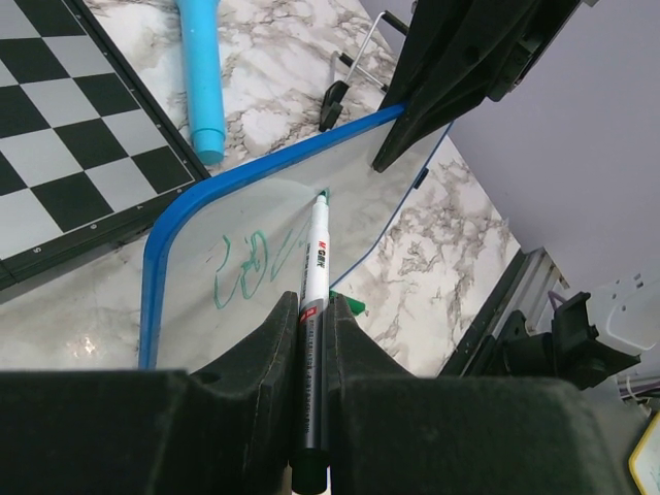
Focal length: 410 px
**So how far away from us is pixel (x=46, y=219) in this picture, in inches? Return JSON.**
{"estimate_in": 9.9}

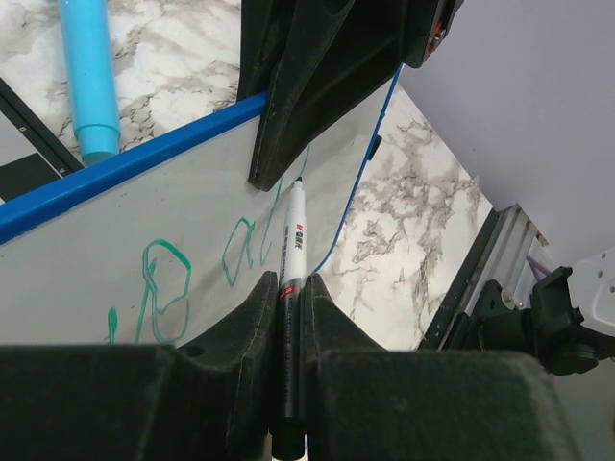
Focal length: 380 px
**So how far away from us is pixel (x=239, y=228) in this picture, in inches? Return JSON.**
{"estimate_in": 6.7}

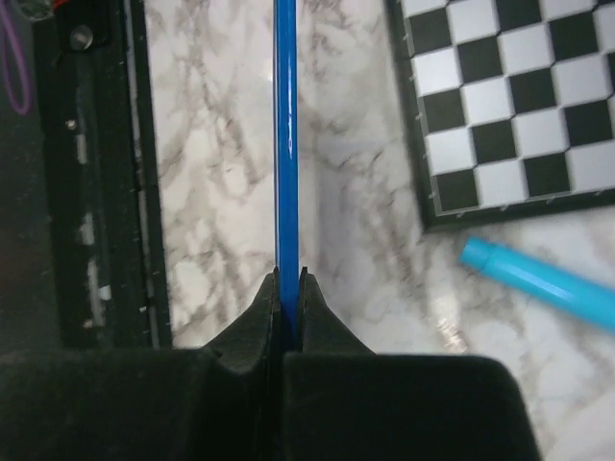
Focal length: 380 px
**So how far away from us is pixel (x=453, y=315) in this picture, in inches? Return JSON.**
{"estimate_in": 13.8}

